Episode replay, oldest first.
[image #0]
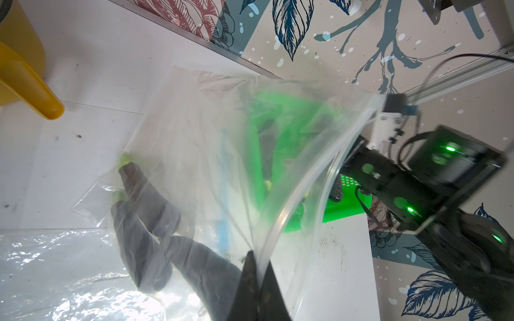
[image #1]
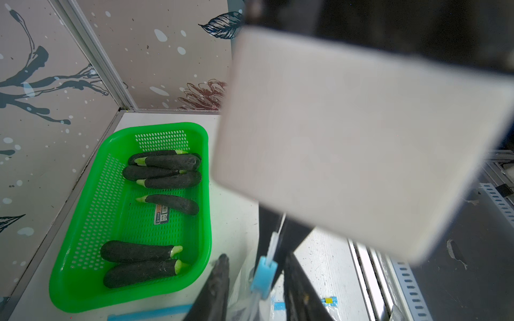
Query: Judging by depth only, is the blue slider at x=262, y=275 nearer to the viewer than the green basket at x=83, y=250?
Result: yes
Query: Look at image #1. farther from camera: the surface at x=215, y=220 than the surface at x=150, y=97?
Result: no
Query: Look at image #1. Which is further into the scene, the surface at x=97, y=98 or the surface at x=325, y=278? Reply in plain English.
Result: The surface at x=97, y=98 is the farther one.
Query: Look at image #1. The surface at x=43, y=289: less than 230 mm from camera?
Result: no
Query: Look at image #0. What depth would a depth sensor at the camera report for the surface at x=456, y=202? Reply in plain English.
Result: About 203 mm from the camera.
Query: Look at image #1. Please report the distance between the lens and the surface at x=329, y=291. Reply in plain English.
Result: 389 mm from the camera.
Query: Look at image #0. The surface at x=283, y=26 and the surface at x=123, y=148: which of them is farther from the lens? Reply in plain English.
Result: That would be the surface at x=283, y=26.
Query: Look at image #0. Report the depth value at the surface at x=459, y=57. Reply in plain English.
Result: It's roughly 495 mm from the lens.
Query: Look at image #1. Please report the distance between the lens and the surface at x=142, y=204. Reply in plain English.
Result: The depth is 467 mm.
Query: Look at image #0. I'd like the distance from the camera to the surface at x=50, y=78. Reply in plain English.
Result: 275 mm or so.
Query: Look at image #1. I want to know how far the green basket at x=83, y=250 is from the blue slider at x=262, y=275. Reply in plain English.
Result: approx 438 mm
